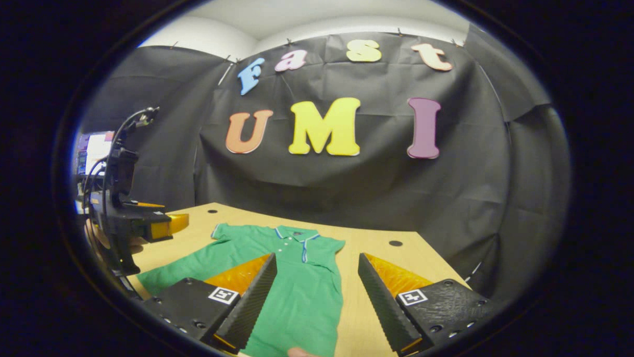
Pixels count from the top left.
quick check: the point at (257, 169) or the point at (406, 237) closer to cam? point at (406, 237)
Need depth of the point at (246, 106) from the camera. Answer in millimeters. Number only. 929
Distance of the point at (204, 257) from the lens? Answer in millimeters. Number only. 346
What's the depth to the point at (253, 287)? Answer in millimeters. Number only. 81
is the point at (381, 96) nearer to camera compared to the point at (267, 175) Yes
